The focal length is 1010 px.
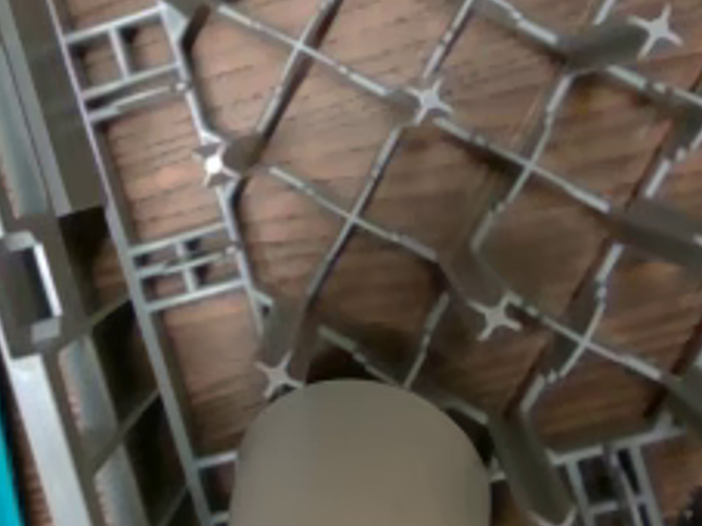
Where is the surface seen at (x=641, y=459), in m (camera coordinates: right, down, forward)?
(0.085, 0.058, 0.326)

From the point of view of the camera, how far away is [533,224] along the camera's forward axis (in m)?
0.325

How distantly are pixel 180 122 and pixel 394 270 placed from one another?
84 mm

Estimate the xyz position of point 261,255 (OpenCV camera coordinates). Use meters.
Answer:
(-0.030, -0.003, 0.330)

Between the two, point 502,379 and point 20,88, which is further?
point 502,379

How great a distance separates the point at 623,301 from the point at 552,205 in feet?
0.119

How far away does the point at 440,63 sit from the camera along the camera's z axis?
0.315 metres

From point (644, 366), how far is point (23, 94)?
198mm

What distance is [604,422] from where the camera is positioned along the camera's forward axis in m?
0.331

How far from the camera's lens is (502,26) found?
31.7 cm

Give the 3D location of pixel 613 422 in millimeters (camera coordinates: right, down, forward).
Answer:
(78, 48, 330)

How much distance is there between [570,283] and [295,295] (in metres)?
0.085

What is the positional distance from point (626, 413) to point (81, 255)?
0.573 ft

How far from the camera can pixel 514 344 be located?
1.079ft

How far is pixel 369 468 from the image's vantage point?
26.1 centimetres

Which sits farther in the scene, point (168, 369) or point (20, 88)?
point (168, 369)

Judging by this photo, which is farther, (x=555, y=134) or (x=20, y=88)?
(x=555, y=134)

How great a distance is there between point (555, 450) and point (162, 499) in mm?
122

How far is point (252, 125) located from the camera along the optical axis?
321 millimetres

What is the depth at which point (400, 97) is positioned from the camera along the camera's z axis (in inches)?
12.41

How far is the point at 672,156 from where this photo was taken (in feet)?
1.017
